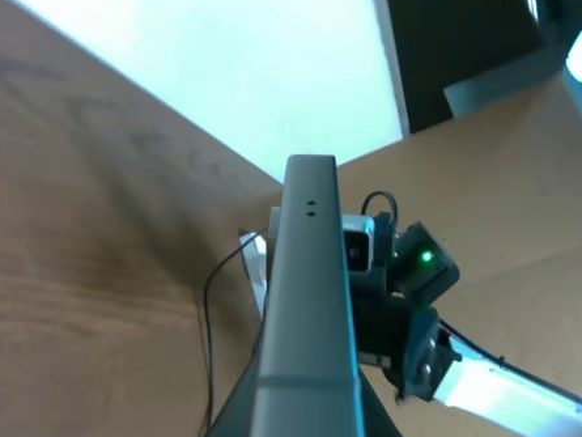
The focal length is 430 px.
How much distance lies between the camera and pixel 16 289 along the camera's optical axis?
1.110ft

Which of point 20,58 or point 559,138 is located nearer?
point 20,58

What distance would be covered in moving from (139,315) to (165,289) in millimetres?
66

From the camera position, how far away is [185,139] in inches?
28.74

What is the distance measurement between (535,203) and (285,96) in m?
0.683

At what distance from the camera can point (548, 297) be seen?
0.974 metres

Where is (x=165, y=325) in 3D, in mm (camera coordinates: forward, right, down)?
(497, -144, 123)

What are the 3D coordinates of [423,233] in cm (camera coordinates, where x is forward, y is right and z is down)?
(40.7, 12.9, 1.5)

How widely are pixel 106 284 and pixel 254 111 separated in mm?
483

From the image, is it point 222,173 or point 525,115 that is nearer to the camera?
point 222,173

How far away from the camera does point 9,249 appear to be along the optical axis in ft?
1.136

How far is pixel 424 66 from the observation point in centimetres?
95.6

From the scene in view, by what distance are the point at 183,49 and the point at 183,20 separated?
0.053 m

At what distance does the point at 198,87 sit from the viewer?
0.692 metres

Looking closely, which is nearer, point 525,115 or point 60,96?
point 60,96

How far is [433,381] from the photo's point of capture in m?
0.384

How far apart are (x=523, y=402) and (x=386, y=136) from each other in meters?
0.850

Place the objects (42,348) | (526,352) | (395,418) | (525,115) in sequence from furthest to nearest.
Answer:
(525,115), (526,352), (42,348), (395,418)

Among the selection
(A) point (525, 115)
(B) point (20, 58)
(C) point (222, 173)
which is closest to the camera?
(B) point (20, 58)

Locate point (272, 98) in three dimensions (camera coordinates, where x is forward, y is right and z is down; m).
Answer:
(0.797, -0.033, -0.223)

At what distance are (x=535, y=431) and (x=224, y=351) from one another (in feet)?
1.283

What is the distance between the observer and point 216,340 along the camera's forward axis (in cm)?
59.3

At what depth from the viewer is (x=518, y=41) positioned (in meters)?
0.999
